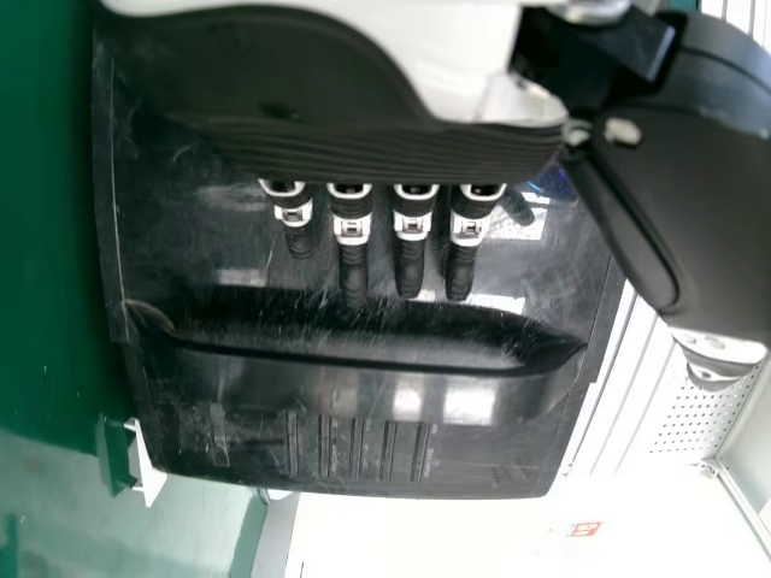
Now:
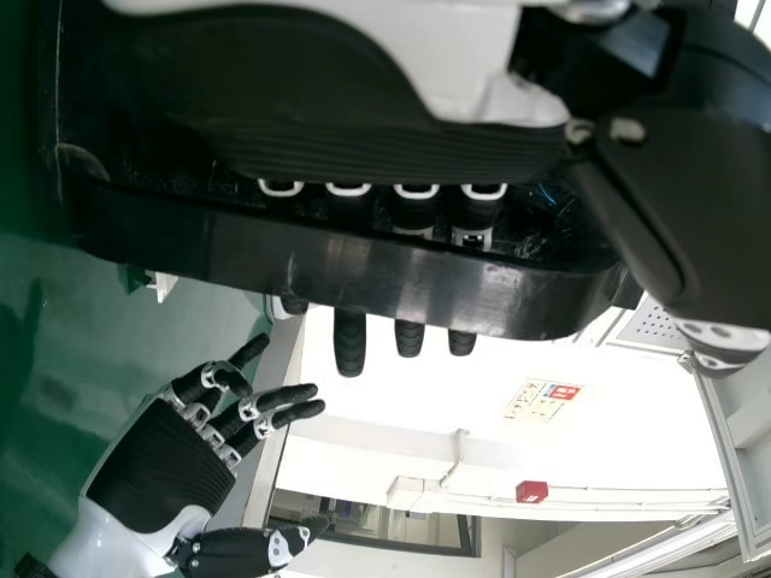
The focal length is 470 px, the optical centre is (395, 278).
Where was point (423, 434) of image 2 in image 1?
out of view
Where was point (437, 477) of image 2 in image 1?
out of view
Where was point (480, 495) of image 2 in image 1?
out of view
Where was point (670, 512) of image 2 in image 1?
out of view
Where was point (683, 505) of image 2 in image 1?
out of view
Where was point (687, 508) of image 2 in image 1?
out of view
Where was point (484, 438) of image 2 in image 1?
out of view
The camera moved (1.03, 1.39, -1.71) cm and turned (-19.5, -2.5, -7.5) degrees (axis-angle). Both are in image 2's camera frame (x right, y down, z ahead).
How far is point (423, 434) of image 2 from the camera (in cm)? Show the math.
Match in image 1: out of view, so can't triangulate
Depth by eye ≈ 110.9 cm
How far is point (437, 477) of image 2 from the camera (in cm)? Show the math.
Match in image 1: out of view, so can't triangulate
Depth by eye ≈ 108.6 cm
